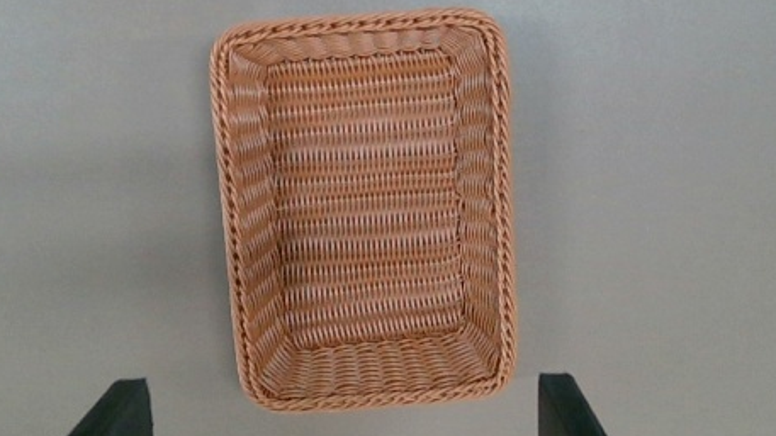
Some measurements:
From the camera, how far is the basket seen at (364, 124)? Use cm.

around 59.0 cm

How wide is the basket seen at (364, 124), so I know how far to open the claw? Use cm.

around 23.9 cm

